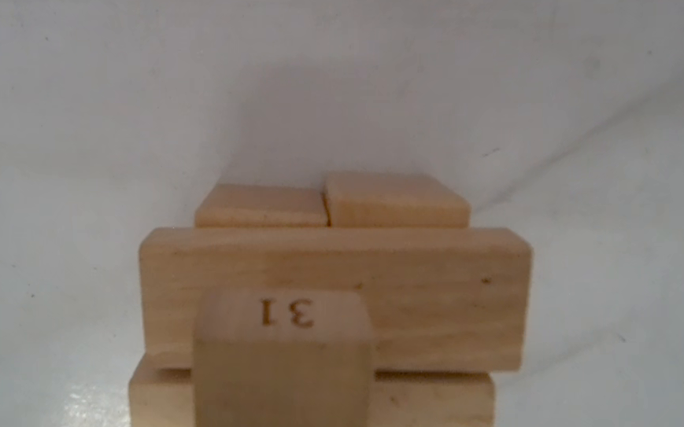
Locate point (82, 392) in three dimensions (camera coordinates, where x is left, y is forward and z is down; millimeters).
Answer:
(79, 149, 50)

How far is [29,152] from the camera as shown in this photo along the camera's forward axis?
5.27 inches

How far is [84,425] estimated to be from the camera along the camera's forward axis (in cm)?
15.2

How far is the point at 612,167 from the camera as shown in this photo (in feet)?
0.487

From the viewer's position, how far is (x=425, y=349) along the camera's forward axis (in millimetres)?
105

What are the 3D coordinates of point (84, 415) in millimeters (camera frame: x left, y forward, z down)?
(79, 151, 58)

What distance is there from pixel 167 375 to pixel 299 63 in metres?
0.078

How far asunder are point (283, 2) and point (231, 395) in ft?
0.312

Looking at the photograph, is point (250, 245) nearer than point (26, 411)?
Yes

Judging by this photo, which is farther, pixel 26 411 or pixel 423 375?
pixel 26 411

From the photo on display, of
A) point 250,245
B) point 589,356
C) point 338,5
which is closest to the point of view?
point 250,245

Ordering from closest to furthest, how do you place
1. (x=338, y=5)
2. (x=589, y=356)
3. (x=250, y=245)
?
(x=250, y=245) < (x=338, y=5) < (x=589, y=356)

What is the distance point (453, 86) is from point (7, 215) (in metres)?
0.125

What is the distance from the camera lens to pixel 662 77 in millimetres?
145

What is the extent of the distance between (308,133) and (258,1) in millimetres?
33

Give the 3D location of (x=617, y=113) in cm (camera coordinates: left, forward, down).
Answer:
(-6.9, 14.6, -2.4)

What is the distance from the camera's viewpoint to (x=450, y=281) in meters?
0.102

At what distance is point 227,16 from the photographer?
5.19 inches

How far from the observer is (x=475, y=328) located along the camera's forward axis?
0.105 meters

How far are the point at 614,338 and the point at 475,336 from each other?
0.243 feet

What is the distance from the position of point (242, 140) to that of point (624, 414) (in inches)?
5.21

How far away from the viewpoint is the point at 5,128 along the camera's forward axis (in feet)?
0.433

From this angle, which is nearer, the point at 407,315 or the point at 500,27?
the point at 407,315
